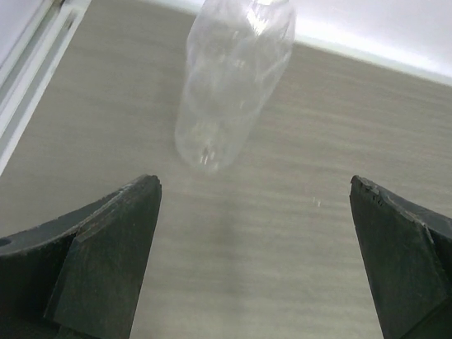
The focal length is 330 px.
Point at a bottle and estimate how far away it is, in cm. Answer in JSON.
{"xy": [241, 36], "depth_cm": 18.2}
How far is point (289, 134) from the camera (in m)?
0.36
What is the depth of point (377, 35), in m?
0.47
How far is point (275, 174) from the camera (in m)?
0.34
